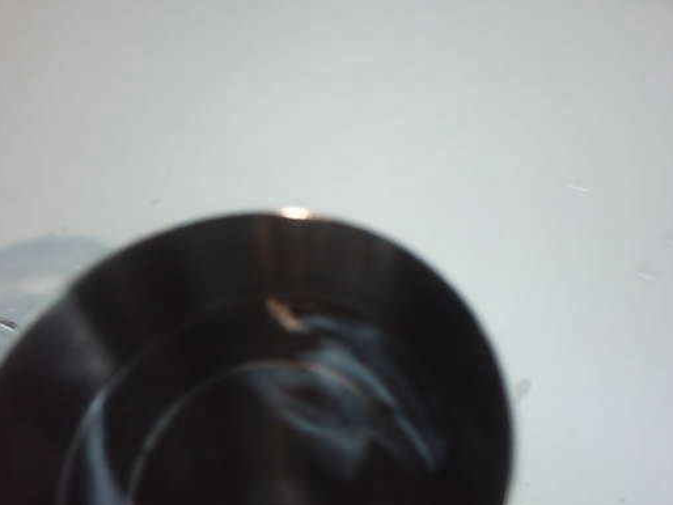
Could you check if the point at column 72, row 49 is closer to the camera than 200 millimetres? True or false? False
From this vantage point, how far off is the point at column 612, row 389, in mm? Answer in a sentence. Looking through the camera, the point at column 612, row 389 is about 176 millimetres away.
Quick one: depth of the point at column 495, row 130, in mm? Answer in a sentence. In camera coordinates, the point at column 495, row 130 has a depth of 249 millimetres.
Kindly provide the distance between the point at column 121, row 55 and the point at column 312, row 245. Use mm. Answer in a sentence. The straight-line distance between the point at column 121, row 55 and the point at column 312, row 245 is 184 millimetres.
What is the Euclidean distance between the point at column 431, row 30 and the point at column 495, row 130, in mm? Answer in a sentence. Measured point to point, the point at column 431, row 30 and the point at column 495, row 130 are 82 millimetres apart.
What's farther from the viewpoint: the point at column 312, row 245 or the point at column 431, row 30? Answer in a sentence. Given the point at column 312, row 245 and the point at column 431, row 30, the farther one from the lens is the point at column 431, row 30.
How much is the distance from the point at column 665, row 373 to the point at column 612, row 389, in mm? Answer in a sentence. The distance from the point at column 665, row 373 to the point at column 612, row 389 is 18 millimetres.
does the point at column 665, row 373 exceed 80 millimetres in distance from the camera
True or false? True
